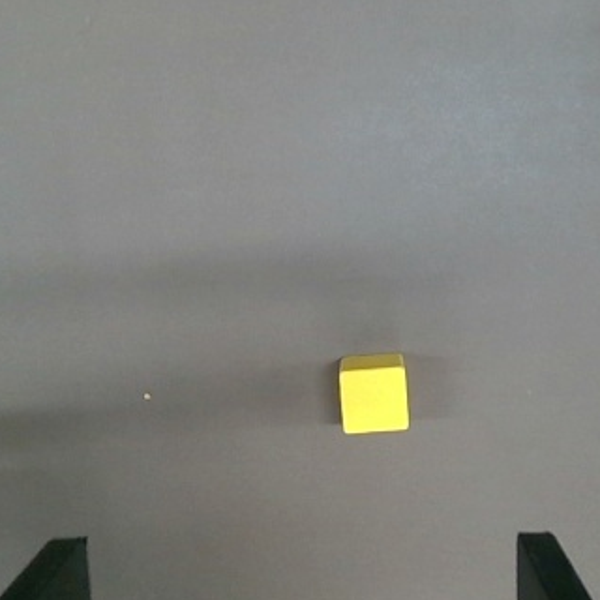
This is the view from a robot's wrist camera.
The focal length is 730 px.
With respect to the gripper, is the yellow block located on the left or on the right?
right

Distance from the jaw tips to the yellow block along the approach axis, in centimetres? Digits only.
38

